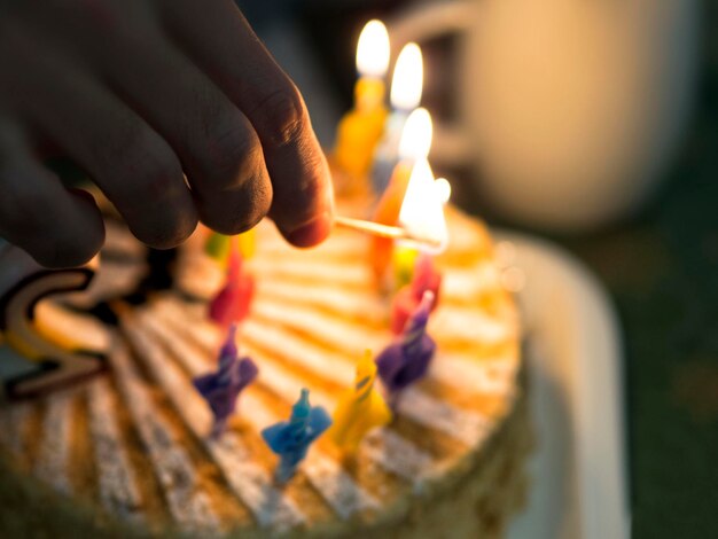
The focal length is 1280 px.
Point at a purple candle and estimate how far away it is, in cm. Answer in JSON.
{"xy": [226, 382], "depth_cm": 38.1}
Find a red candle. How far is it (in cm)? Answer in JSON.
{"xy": [233, 293], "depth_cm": 42.1}
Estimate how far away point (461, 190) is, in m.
0.586
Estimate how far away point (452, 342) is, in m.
0.429
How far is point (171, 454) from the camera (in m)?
0.387
